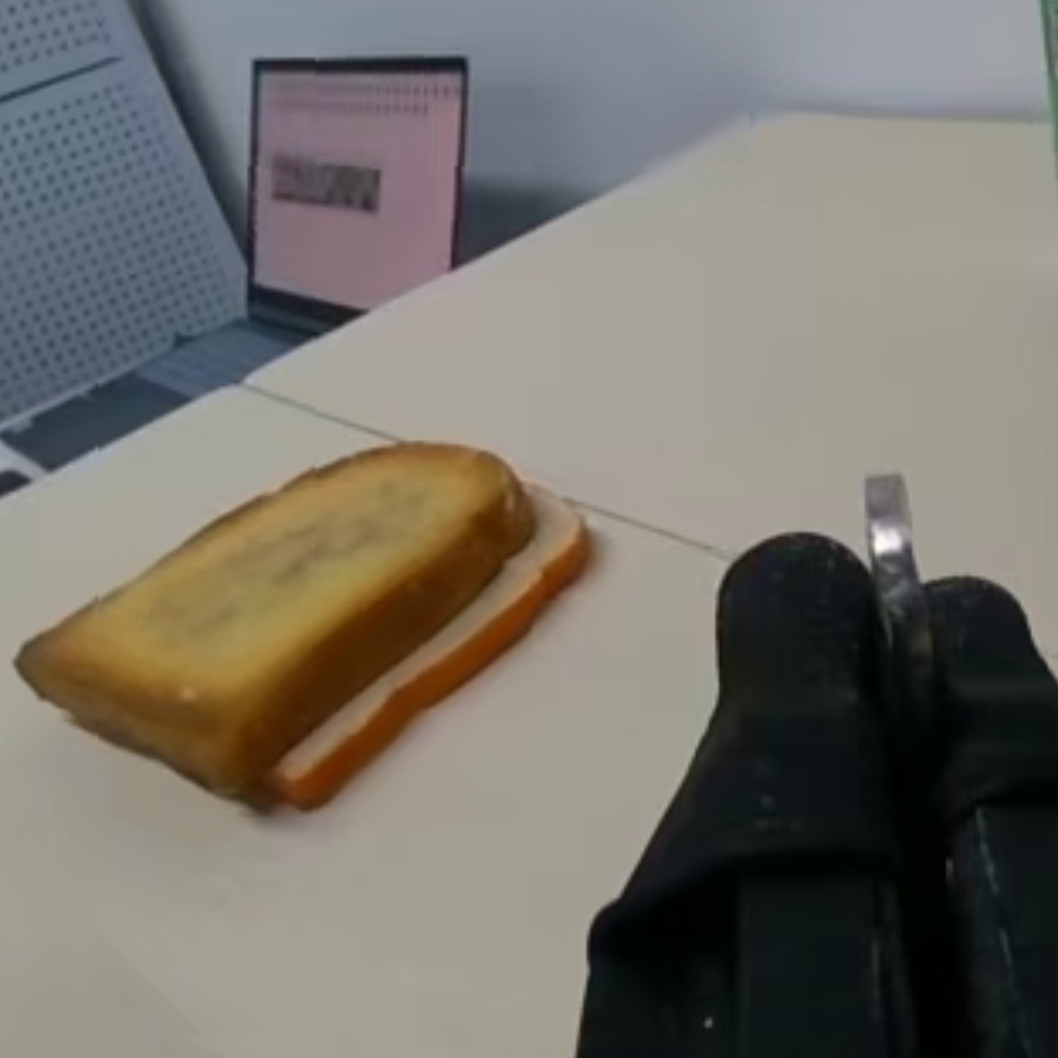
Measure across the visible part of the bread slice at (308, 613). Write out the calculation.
Real span ≈ 14.2 cm
Edge pixels: (112, 740), (517, 480)
Apparent span = sqrt((517 - 112)^2 + (740 - 480)^2) = 481 px
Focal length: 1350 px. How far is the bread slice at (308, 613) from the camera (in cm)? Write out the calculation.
Distance from the camera = focal length * real span / apparent span = 1350 * 14.2 / 481 = 39.9 cm
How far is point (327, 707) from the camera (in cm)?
37.2
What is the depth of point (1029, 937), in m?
0.06
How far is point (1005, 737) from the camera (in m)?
0.07
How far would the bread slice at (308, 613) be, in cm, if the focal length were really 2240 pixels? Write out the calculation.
Distance from the camera = focal length * real span / apparent span = 2240 * 14.2 / 481 = 66.1 cm
